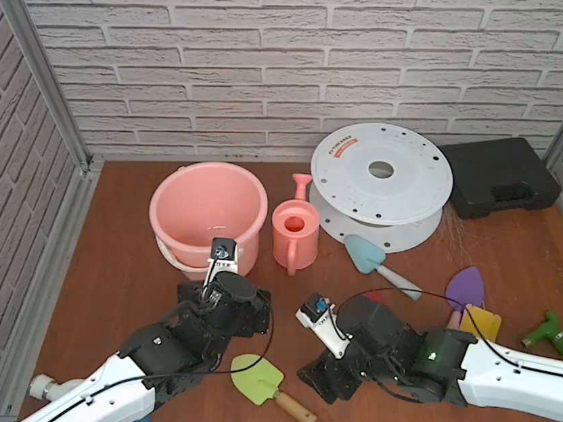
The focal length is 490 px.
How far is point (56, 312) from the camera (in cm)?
97.0
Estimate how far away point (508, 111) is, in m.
1.154
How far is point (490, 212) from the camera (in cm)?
111.1
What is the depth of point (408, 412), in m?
0.854
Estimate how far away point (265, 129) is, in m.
1.187
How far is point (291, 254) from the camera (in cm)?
93.9
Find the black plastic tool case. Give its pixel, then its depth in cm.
(490, 176), 108.1 cm
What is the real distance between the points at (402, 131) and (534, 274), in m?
0.426
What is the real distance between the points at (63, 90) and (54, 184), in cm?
21.5
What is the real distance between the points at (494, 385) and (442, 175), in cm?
62.0
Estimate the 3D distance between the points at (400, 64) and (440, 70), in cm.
9.0
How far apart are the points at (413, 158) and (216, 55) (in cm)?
48.6
